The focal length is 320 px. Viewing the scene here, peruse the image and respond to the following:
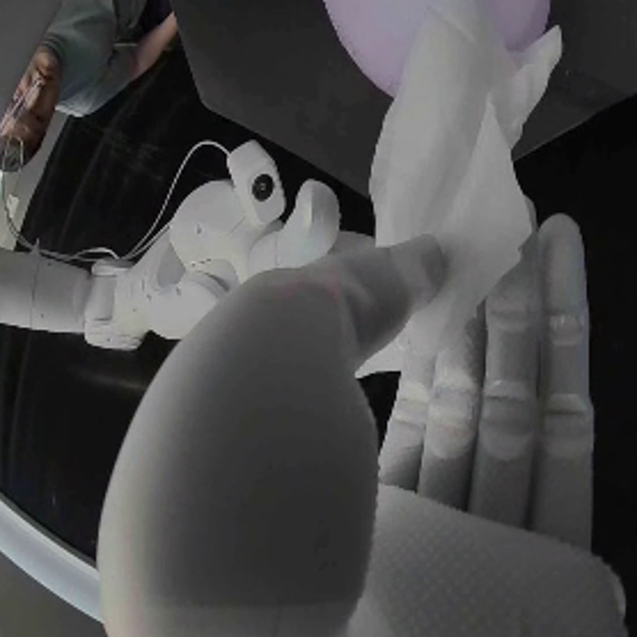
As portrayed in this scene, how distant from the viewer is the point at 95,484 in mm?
1062

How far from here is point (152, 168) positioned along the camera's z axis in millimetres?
1130

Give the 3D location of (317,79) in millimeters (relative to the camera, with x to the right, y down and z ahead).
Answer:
(-8, -308, 449)

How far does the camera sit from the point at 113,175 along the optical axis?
1.096m

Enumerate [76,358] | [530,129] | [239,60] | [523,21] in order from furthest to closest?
1. [76,358]
2. [239,60]
3. [530,129]
4. [523,21]

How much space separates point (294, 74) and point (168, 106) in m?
0.956

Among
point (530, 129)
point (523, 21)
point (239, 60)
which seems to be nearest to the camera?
point (523, 21)

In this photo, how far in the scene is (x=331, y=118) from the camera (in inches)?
20.49

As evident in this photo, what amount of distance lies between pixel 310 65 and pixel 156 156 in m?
0.979

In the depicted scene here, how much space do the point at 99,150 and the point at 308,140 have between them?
1041 millimetres

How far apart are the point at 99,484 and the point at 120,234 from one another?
0.830 metres

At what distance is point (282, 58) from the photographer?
43.7cm

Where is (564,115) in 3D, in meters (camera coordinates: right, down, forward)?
(0.274, -0.194, 0.257)

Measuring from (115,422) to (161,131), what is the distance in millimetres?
945

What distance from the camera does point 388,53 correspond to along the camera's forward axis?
0.175 metres

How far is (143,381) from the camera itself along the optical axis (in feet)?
3.592

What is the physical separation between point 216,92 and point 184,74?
75.9 centimetres

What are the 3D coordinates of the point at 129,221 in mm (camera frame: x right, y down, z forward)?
(-773, -322, 1130)

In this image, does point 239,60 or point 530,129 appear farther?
point 239,60

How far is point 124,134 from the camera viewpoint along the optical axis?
42.82 inches

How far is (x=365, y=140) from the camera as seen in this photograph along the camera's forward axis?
20.98 inches

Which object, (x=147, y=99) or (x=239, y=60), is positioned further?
(x=147, y=99)
